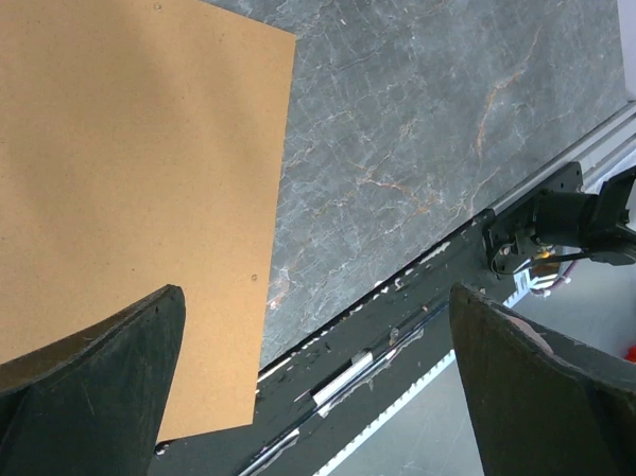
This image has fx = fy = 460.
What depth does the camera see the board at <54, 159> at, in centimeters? 26.8 cm
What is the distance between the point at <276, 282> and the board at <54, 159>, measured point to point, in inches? 6.9 in
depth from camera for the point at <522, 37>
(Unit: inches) 19.8 in
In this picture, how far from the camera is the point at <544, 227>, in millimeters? 524 mm
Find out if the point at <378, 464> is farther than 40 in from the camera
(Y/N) N
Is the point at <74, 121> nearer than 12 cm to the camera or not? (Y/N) N
